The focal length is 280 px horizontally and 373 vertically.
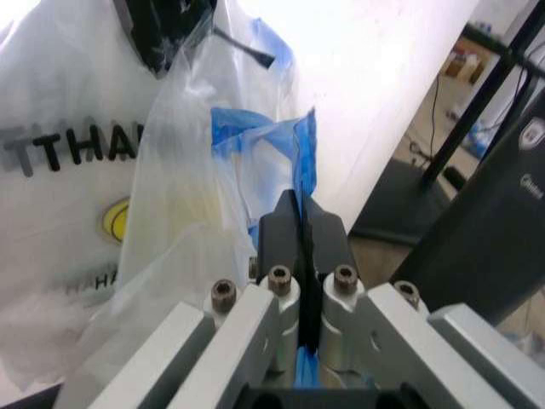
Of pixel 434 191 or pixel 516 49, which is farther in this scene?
pixel 434 191

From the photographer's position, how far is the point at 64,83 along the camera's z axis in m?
0.205

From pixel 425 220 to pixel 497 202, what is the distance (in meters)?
0.640

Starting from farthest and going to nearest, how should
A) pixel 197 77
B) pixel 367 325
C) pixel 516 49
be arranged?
pixel 516 49 → pixel 197 77 → pixel 367 325

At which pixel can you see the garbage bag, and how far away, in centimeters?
(171,197), 30.2 centimeters

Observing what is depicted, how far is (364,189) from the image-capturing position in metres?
0.632

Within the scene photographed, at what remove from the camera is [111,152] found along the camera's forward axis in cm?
25.2

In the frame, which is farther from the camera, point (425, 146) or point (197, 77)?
point (425, 146)

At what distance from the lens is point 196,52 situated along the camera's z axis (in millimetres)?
239

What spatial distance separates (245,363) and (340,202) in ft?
1.842

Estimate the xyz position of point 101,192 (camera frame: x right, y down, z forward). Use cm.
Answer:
(-16.6, -1.0, 26.7)

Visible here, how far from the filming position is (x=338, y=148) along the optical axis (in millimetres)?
486

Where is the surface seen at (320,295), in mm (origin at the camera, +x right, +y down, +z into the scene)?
(16, 22, 91)

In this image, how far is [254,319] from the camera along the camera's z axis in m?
0.072

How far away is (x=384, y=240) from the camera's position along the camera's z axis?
41.94 inches

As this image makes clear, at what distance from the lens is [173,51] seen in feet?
0.741

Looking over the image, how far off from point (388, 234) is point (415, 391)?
42.38 inches

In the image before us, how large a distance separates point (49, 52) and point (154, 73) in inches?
2.74
